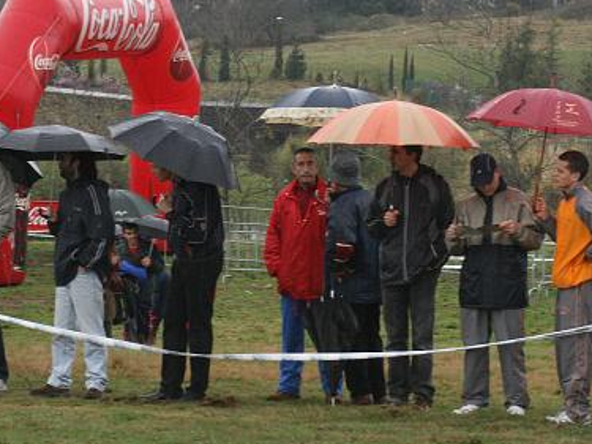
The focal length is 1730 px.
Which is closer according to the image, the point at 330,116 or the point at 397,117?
the point at 397,117

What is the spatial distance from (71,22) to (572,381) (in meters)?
14.3

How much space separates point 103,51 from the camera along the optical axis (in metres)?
26.4

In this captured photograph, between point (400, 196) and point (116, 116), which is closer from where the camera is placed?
point (400, 196)

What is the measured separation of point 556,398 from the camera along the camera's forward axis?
1407 cm

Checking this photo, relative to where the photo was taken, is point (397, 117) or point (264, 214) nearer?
point (397, 117)

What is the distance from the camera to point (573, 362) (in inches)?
464

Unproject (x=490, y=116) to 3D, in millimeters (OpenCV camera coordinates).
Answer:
(1326, -722, 11824)

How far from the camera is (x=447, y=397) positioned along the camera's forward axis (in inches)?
552

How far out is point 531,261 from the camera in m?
27.7

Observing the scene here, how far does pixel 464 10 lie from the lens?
7860cm

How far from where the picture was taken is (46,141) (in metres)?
12.5

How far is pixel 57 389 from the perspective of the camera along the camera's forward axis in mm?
13024

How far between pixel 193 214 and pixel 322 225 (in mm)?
1045

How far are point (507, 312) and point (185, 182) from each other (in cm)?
254

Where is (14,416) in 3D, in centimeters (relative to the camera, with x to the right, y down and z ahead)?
(-185, 128, 1148)

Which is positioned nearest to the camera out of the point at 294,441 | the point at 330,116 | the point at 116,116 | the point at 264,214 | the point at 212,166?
the point at 294,441

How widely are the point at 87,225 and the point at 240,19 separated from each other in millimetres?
65957

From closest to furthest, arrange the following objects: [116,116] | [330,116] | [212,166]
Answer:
1. [212,166]
2. [330,116]
3. [116,116]

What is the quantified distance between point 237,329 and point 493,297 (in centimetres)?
945

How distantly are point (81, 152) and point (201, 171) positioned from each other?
96cm

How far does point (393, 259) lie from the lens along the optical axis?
12323 millimetres

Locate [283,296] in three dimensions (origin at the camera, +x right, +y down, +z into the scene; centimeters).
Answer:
(-10, 57, 1326)
